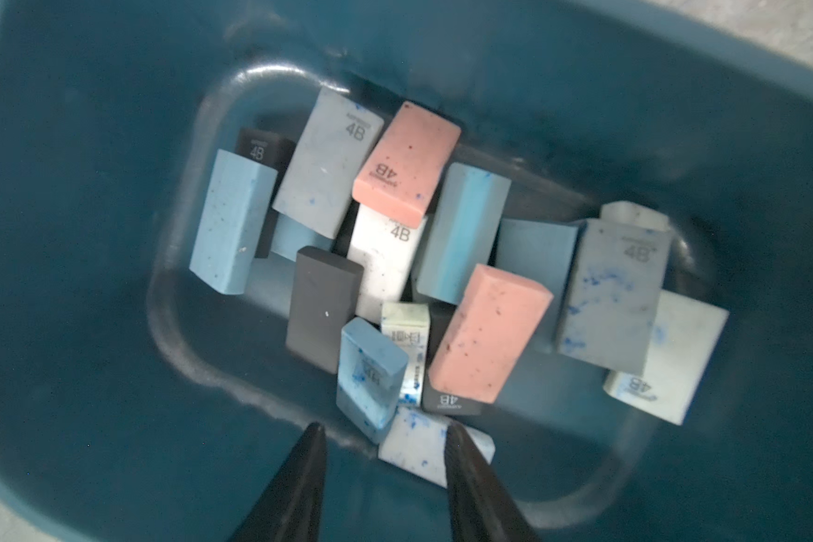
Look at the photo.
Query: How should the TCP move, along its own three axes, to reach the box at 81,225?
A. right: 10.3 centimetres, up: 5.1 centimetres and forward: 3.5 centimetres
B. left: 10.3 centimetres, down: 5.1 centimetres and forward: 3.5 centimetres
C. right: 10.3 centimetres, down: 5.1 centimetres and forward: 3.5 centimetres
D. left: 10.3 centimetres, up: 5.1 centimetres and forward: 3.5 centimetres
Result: D.
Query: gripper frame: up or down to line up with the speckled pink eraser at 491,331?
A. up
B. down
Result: A.
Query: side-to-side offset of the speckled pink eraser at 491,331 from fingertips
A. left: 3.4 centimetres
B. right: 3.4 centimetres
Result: B.
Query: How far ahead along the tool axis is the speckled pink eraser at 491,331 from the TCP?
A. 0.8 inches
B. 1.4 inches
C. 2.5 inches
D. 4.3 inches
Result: A.
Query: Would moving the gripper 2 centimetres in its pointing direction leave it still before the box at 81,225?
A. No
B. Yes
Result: B.
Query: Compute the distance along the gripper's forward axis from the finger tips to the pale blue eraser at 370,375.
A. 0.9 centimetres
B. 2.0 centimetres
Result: B.
